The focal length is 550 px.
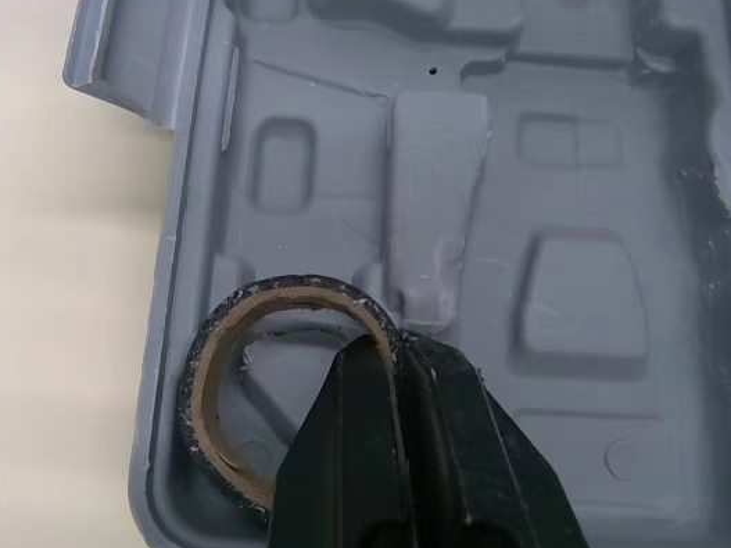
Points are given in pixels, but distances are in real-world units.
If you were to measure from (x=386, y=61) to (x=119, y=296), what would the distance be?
0.08 m

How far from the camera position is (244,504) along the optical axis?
8.7 cm

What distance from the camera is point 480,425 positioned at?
68 millimetres

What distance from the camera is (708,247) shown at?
0.12m

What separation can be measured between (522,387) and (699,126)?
69 millimetres

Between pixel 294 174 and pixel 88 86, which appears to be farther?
pixel 294 174

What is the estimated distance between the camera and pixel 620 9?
0.14 m

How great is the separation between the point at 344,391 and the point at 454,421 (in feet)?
0.05

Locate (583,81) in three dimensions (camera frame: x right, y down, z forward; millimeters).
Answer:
(52, -46, 132)

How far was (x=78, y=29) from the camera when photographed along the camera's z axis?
0.317 ft

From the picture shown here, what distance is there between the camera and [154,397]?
91mm

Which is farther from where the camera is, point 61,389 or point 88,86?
point 61,389

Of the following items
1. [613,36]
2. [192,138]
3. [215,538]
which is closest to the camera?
[215,538]

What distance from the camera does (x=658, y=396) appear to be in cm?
11.2

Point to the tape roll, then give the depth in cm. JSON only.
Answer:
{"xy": [207, 380], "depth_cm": 9.4}

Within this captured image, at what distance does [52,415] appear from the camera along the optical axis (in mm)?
112

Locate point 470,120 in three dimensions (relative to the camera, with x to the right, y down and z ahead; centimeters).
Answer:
(2.2, -3.2, 11.5)

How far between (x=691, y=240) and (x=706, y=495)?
0.05m
